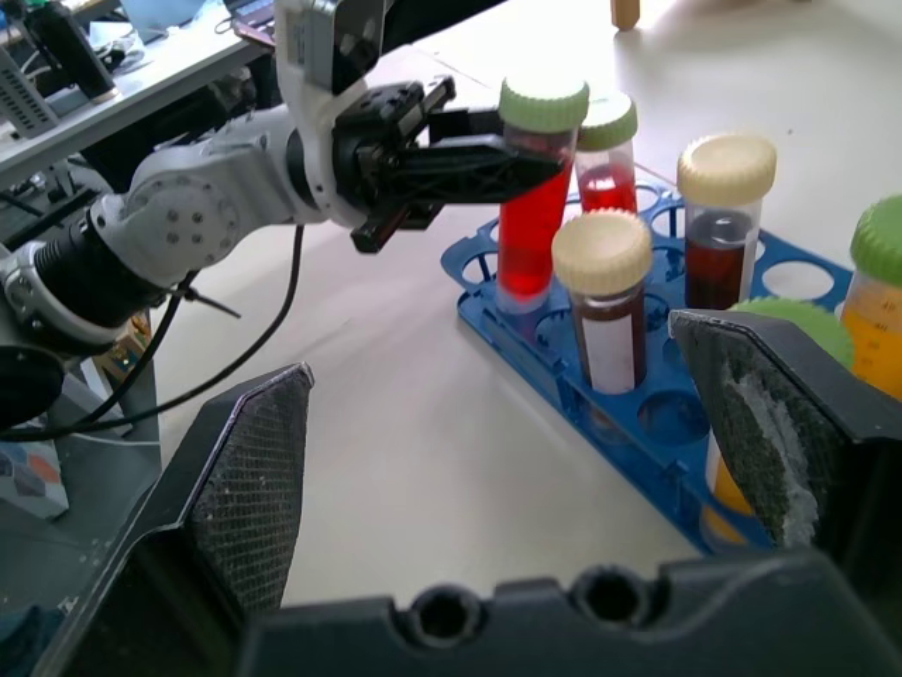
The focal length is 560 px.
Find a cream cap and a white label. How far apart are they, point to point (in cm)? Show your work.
Cream cap: at (602, 247), depth ≈ 19.2 cm
White label: at (609, 339), depth ≈ 21.2 cm
Gap in the image plane ≈ 3.3 cm
Depth gap = 21.2 - 19.2 = 2.0 cm
Distance = √(gap in the image plane² + depth gap²) = √(3.3² + 2.0²) = 3.9 cm
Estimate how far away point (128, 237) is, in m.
0.275
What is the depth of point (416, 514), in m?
0.271
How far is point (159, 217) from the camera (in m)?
0.272
